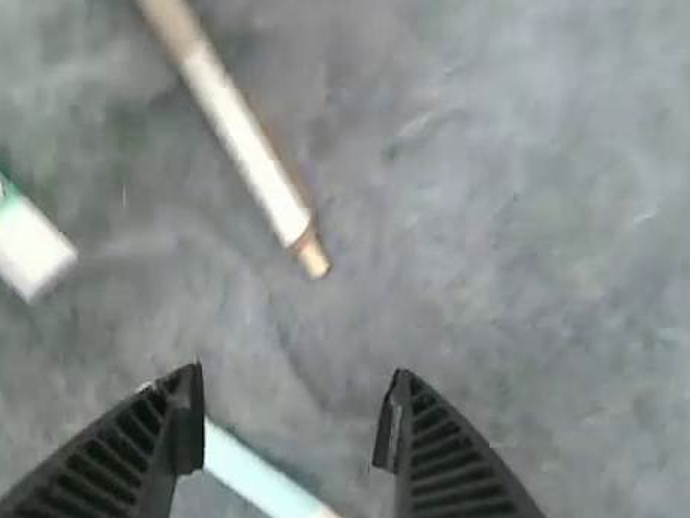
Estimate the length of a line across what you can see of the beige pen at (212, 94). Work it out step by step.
True span ≈ 1.2 cm
Edge pixels: (198, 103), (232, 82)
Span in pixels = sqrt((232 - 198)^2 + (103 - 82)^2) = 40 px
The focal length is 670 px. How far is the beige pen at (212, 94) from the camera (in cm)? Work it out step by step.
Distance from the camera = focal length * true span / span in pixels = 670 * 1.2 / 40 = 20.1 cm
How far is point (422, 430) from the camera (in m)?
0.112
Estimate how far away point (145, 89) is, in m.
0.208
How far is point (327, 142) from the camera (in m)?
0.211
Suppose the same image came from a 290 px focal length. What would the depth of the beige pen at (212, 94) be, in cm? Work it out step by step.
Distance from the camera = focal length * true span / span in pixels = 290 * 1.2 / 40 = 8.7 cm
